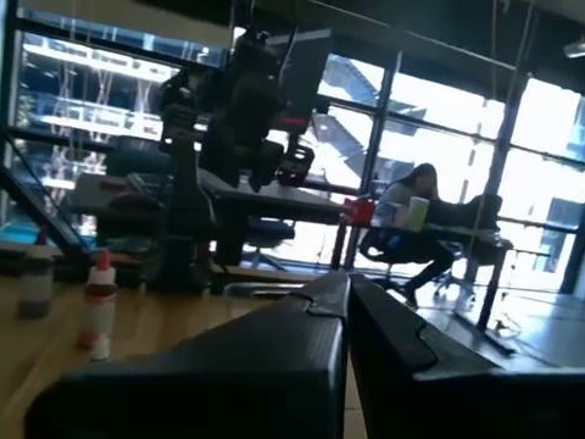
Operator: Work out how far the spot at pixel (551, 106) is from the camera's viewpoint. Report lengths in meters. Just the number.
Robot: 3.884
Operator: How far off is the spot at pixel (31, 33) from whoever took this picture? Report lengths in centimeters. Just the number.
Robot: 313.4
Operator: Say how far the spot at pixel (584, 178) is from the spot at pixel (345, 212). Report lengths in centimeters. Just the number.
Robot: 421.2
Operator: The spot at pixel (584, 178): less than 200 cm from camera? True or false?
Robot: false
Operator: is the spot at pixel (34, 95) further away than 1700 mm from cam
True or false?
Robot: true
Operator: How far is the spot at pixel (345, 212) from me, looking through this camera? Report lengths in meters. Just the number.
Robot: 1.217
